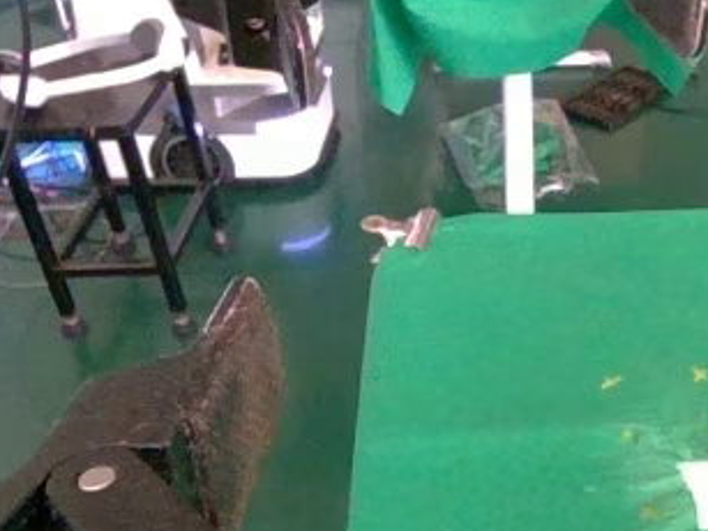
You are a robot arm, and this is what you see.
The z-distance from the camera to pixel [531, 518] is 63.8 cm.
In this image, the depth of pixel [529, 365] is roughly 75.8 cm.
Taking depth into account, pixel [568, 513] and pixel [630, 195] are 181.9 cm apart.
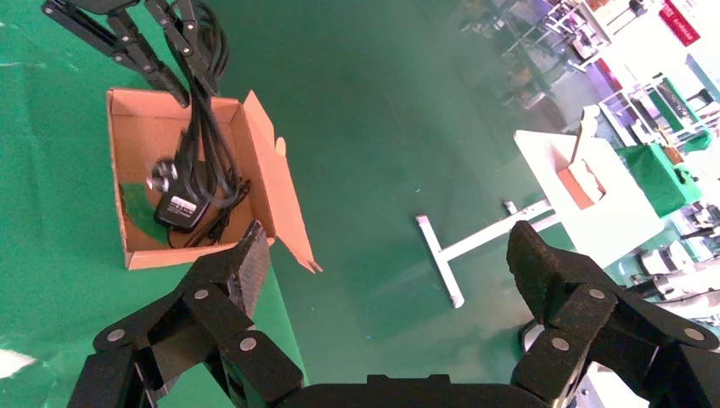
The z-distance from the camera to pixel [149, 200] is 49.9 cm.
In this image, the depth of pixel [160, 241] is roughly 48.6 cm.
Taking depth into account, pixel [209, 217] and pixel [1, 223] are 21.9 cm apart.
